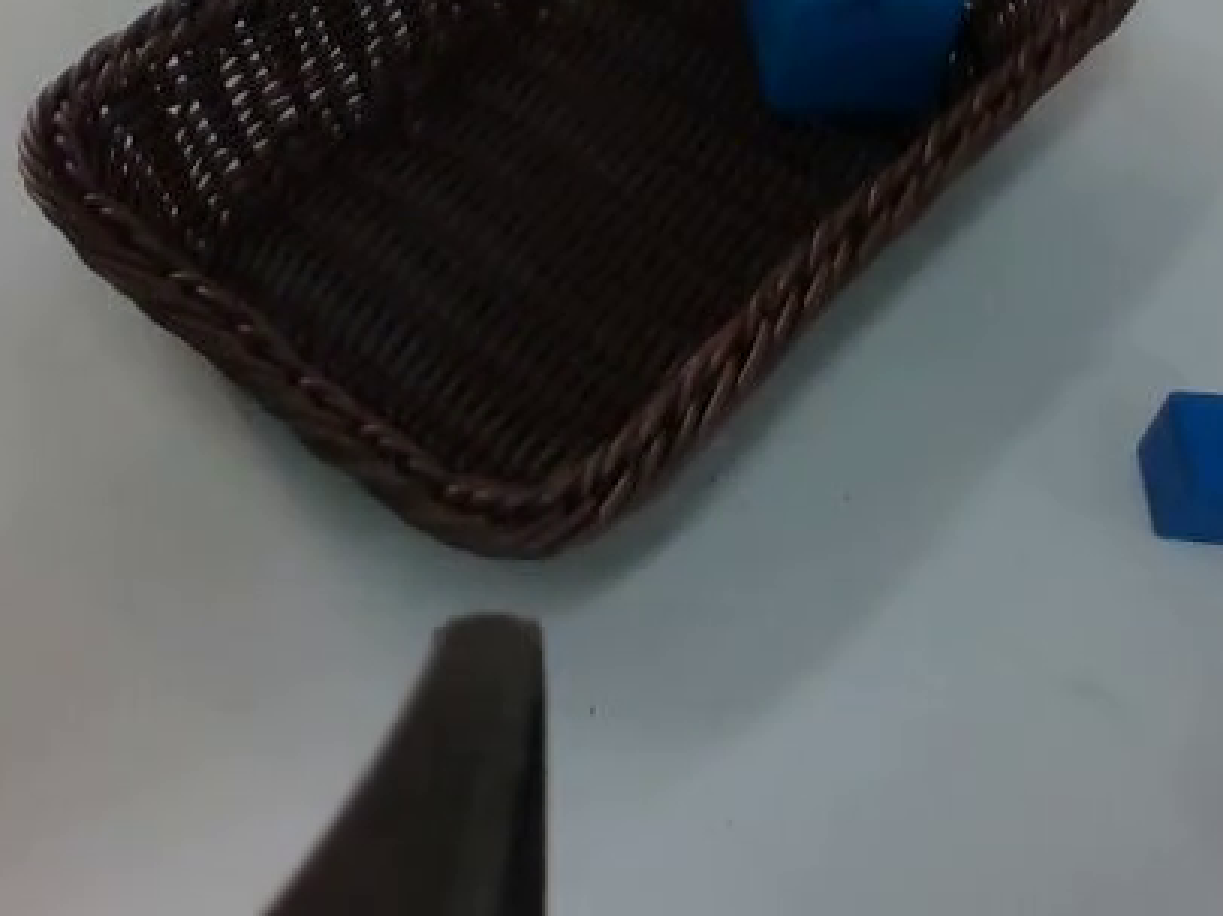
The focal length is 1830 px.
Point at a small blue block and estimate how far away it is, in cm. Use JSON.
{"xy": [1215, 450], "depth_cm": 47.3}
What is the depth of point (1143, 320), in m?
0.538
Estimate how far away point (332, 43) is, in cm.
53.6
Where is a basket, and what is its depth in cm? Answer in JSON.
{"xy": [444, 164], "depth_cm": 54.5}
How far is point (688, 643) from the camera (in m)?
0.462
